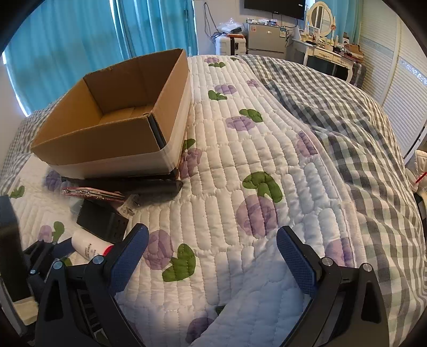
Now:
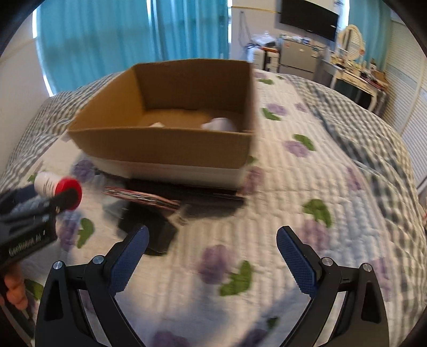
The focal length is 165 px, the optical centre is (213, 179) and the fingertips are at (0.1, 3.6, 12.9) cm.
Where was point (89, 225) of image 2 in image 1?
[60, 226]
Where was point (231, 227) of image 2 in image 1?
[169, 211]
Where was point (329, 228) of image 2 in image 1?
[276, 202]
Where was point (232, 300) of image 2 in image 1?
[177, 286]
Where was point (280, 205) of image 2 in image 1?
[217, 183]
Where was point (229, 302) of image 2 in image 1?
[175, 288]
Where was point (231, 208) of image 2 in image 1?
[169, 193]
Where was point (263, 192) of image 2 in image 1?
[200, 172]
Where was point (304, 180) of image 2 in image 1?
[245, 154]
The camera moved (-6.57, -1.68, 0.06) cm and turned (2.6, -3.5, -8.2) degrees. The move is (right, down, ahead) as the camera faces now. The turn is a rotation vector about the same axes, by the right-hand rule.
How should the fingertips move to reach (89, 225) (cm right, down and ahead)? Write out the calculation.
In image 1: (60, 226)
Lens distortion: too large to triangulate
Depth by eye ≈ 17.7 cm
Right of the camera ≈ -17.5 cm
Down from the camera ≈ 6.4 cm
Offset = (right, down, depth) - fingertips = (-17.5, 6.4, 17.7) - (0.1, 3.6, 12.9) = (-17.6, 2.8, 4.8) cm
Between the fingers? no
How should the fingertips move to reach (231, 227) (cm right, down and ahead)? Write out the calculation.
In image 1: (169, 211)
Lens distortion: small
Without the rotation = (169, 211) rotated by (-2.6, 3.5, 8.2) degrees = (175, 212)
Shift in x = 175 - 231 = -56 px
Pixels from centre = 175 - 213 = -38 px
Depth = (focal length · move right - pixels from centre · move ahead) / shift = (165 · (-6.57) - (-38) · 0.06) / (-56) = (-1084.05 - (-2.28)) / (-56) = -1081.77 / (-56) = 19.3 cm
Right of the camera ≈ 2.2 cm
Down from the camera ≈ 5.8 cm
Offset = (right, down, depth) - fingertips = (2.2, 5.8, 19.3) - (0.1, 3.6, 12.9) = (2.1, 2.2, 6.4) cm
Between the fingers? no
